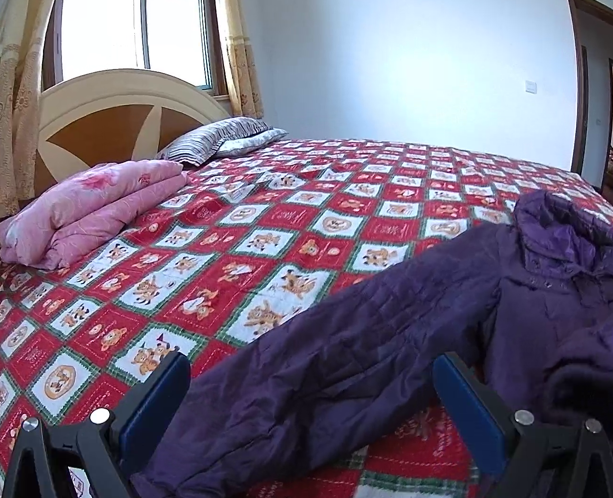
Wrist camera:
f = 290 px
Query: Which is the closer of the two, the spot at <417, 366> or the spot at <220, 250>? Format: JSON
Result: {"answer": "spot at <417, 366>"}
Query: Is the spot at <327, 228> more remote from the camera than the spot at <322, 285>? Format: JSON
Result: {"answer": true}
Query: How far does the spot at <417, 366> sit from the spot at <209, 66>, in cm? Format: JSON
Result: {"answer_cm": 207.6}
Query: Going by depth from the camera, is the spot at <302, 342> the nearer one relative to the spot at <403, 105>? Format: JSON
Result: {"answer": true}
